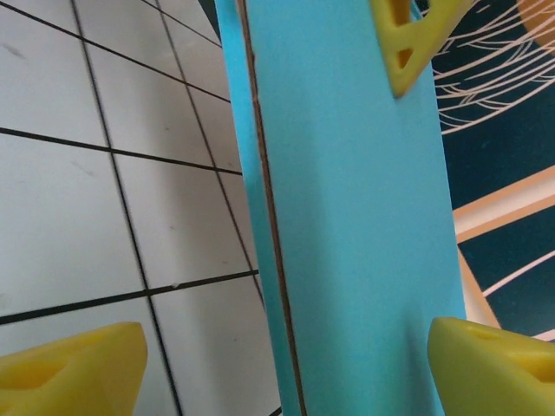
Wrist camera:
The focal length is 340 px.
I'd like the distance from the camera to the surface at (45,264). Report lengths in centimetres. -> roughly 16.6 cm
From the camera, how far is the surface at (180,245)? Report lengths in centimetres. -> roughly 23.8 cm
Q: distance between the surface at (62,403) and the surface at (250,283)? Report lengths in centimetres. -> roughly 21.8 cm
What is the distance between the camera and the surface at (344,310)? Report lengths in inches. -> roughly 2.9 in
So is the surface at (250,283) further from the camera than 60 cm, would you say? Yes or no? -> no
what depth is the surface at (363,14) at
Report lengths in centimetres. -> roughly 9.4 cm
